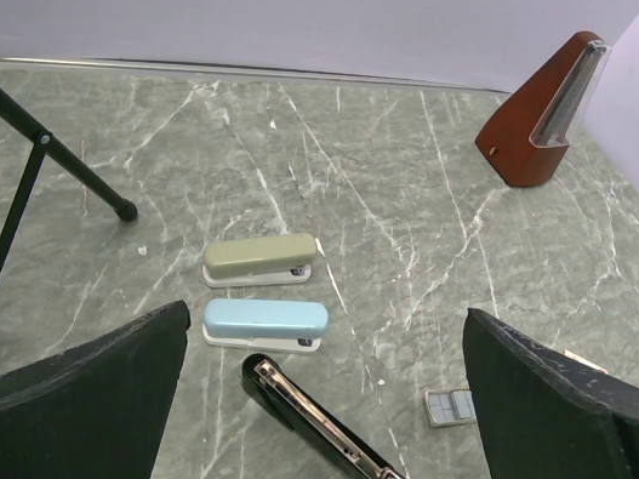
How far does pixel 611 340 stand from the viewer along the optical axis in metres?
0.548

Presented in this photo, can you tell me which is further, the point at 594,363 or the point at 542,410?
the point at 594,363

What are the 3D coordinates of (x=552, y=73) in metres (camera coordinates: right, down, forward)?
(0.302, -0.215, 0.607)

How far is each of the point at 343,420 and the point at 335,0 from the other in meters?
0.546

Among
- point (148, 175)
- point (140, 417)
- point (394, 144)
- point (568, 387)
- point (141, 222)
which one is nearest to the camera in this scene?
point (568, 387)

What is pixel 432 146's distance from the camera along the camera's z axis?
0.693m

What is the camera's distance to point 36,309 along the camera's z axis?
1.310 ft

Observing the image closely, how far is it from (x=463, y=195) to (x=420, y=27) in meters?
0.281

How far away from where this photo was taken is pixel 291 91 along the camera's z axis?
0.682m

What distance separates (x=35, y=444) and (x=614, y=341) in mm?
626

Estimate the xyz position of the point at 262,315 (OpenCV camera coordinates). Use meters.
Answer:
(-0.048, 0.065, 0.400)

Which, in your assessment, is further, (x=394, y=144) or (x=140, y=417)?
(x=394, y=144)

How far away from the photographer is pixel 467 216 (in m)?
0.617

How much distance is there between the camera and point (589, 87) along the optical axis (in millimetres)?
620

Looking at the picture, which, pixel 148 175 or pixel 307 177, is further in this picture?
pixel 307 177

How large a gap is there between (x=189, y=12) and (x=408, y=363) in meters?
0.506

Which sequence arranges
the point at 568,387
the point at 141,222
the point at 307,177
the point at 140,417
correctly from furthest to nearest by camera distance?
the point at 307,177 → the point at 141,222 → the point at 140,417 → the point at 568,387

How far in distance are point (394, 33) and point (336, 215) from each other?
13.57 inches

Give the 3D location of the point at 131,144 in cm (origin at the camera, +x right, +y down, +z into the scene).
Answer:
(-20.8, -10.4, 54.0)

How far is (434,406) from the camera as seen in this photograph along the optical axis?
429 millimetres

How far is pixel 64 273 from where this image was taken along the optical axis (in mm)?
425

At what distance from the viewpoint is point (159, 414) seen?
0.128 meters

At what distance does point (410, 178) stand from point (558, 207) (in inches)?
9.43
